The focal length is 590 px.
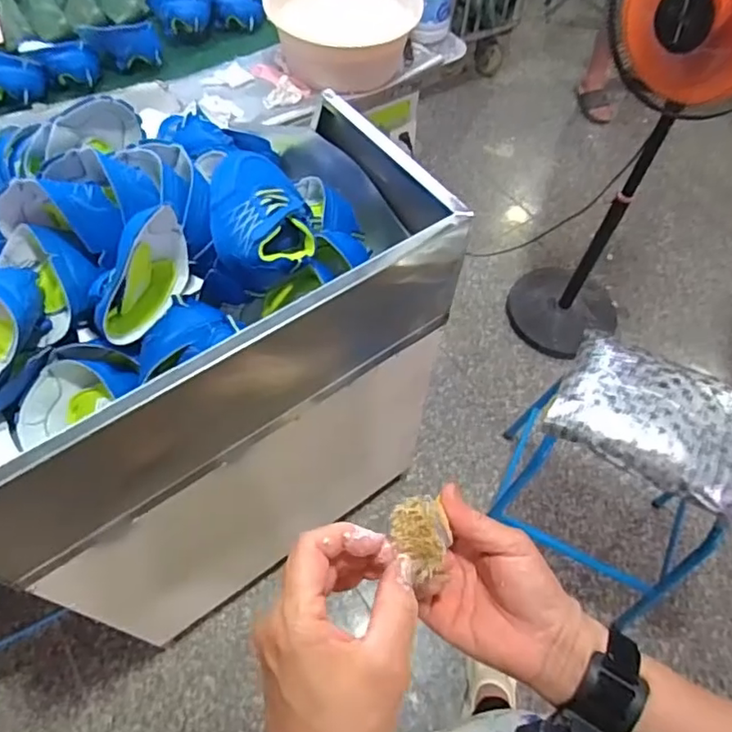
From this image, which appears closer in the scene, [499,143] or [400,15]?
[400,15]

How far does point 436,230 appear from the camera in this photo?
0.739 meters

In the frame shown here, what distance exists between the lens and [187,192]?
2.502ft

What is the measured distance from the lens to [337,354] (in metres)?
1.284

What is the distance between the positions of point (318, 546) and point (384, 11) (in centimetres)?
123.7

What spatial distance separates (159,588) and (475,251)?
1455 millimetres

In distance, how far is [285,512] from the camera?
4.742 feet

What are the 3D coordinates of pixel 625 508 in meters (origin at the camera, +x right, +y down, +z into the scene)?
(0.686, 0.378, 1.548)

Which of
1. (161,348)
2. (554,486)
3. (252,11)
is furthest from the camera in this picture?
(554,486)

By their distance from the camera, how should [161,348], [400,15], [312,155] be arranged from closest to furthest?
[161,348], [312,155], [400,15]

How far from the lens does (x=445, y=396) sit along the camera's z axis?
1.698m

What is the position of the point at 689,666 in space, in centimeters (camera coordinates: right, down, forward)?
(73.6, 68.7, 133.2)

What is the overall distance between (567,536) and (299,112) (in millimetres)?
1195

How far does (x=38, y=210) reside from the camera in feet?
2.509

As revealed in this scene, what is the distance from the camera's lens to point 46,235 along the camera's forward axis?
737mm

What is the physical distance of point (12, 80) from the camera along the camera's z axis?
1.197m

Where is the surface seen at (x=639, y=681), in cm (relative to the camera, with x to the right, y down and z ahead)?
(16.6, 19.2, 35.4)

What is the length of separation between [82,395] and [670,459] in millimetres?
859

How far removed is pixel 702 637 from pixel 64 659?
4.821ft

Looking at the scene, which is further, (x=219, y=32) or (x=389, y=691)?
(x=219, y=32)

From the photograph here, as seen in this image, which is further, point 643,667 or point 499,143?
point 499,143

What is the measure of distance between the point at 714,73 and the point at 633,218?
1127 mm

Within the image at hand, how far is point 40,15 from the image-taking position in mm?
1361
